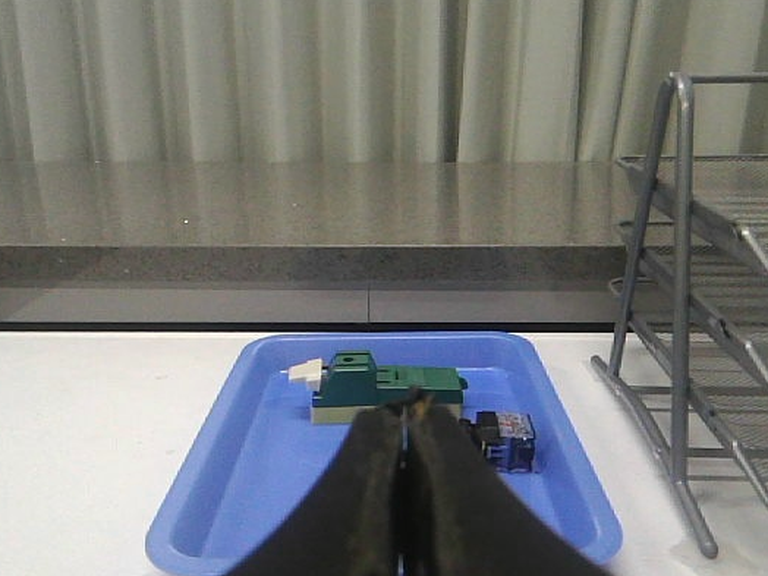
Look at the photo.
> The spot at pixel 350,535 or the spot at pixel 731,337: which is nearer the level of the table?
The spot at pixel 731,337.
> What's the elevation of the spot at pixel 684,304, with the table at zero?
About 12.8 centimetres.
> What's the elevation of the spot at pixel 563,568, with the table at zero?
About 23.5 centimetres.
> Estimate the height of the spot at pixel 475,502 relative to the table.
About 23.3 centimetres.
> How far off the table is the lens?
About 28.3 centimetres.
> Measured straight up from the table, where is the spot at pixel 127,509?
About 0.0 centimetres.
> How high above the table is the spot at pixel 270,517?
About 0.0 centimetres.
